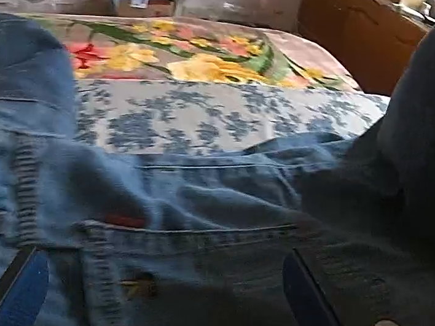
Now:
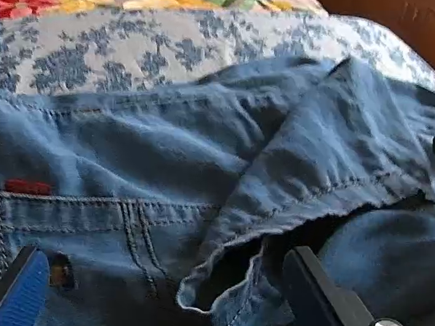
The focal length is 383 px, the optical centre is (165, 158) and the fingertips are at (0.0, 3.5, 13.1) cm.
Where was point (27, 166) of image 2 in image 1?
[123, 206]
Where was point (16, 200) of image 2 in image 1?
[115, 230]
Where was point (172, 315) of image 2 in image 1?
[231, 318]
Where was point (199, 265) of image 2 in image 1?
[250, 280]
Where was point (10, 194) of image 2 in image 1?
[110, 226]
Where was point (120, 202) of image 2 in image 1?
[192, 233]
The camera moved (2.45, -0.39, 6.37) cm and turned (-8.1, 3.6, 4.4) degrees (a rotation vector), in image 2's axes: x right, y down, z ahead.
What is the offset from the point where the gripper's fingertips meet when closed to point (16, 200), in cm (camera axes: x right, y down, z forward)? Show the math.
In image 1: (115, 230)
Lens distortion: too large to triangulate
Depth by eye ≈ 15.4 cm
Right of the camera ≈ -6.3 cm
Down from the camera ≈ 1.8 cm
Offset = (right, down, depth) - fingertips = (-6.3, 1.8, 15.4) - (0.0, 3.5, 13.1) = (-6.3, -1.7, 2.3) cm
Would the fingertips close on that exact spot? no
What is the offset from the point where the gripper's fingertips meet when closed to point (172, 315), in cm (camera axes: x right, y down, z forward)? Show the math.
In image 1: (231, 318)
Lens distortion: too large to triangulate
Depth by eye ≈ 14.5 cm
Right of the camera ≈ 0.3 cm
Down from the camera ≈ 6.3 cm
Offset = (right, down, depth) - fingertips = (0.3, 6.3, 14.5) - (0.0, 3.5, 13.1) = (0.3, 2.8, 1.4) cm
Would the fingertips close on that exact spot? no
